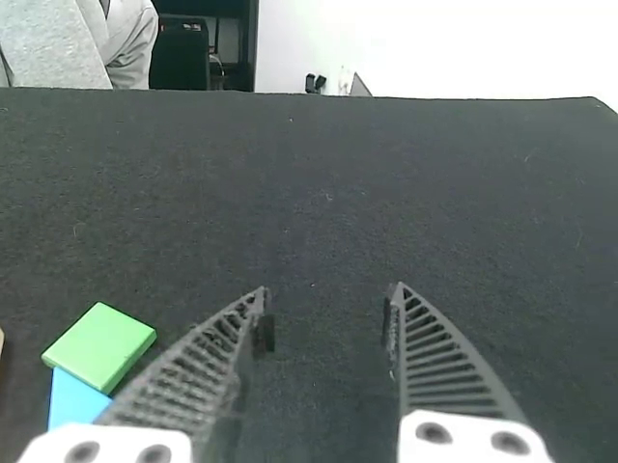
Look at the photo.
nearer the camera, the point at 34,227 or the green square @ 99,345:
The green square @ 99,345.
Euclidean the green square @ 99,345–the point at 34,227:
9.6 cm.
depth reading for the point at 123,54:
72.4 cm.
